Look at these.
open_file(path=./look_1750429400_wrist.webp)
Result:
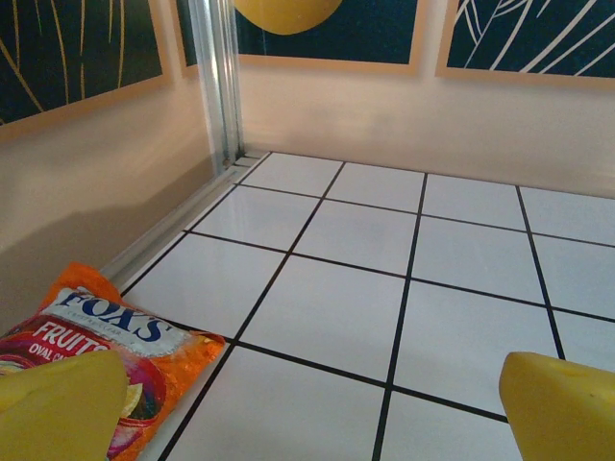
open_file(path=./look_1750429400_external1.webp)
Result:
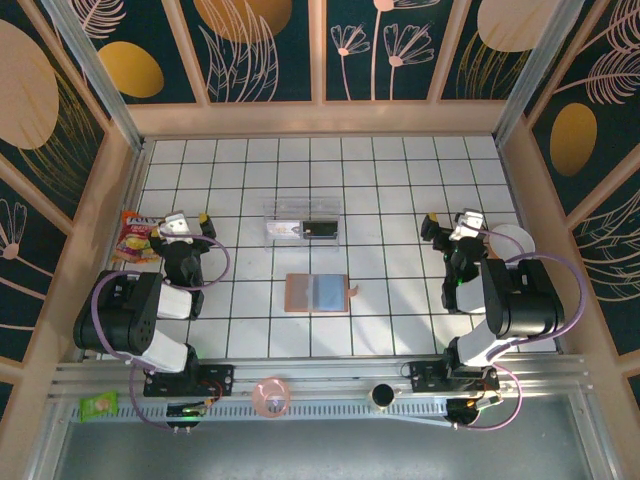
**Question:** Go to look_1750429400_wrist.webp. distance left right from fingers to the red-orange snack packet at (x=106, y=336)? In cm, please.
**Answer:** Left: 11.0 cm.

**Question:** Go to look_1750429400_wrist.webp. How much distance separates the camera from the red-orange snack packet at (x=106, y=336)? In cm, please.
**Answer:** Roughly 20.4 cm.

